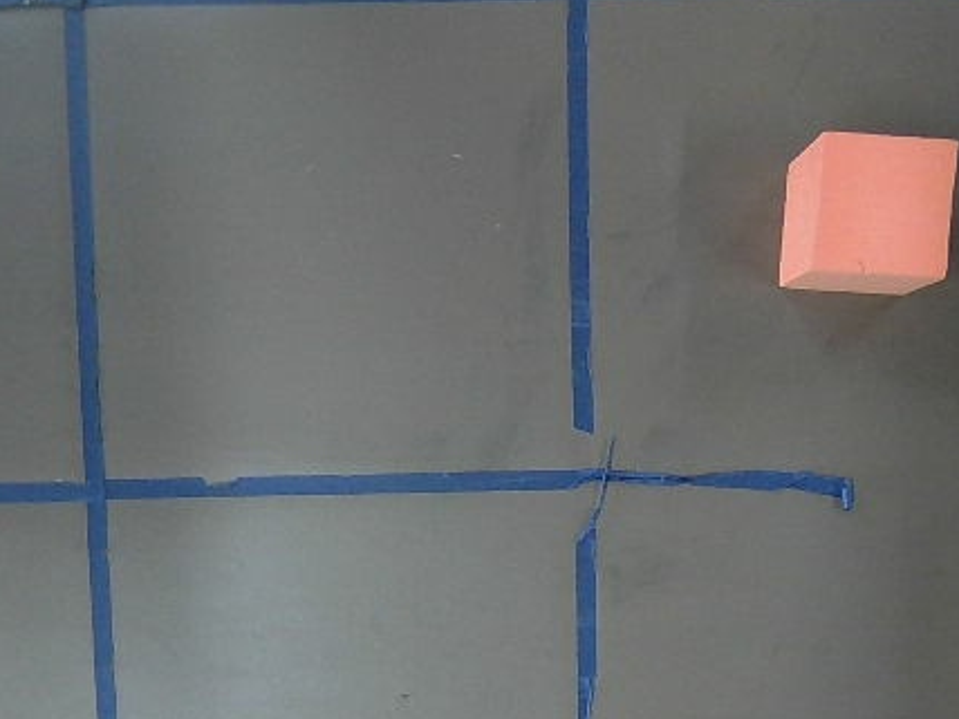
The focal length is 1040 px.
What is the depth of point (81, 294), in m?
0.51
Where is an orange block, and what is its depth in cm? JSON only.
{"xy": [870, 198], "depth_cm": 45.0}
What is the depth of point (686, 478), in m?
0.52
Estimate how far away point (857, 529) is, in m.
0.53
